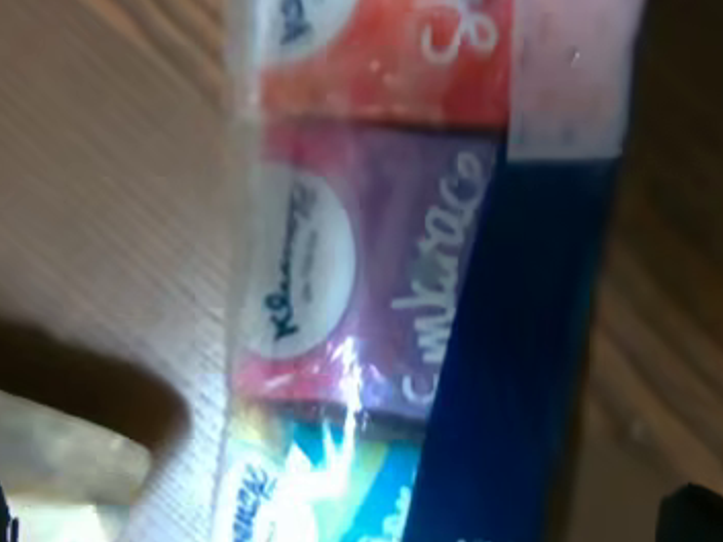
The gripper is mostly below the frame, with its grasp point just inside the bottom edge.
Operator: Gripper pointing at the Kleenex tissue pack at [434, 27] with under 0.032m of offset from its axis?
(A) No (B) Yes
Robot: A
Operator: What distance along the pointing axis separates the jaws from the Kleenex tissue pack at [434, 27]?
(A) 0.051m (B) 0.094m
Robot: A
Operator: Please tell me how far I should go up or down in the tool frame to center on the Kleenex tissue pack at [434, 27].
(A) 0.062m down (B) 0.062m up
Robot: B
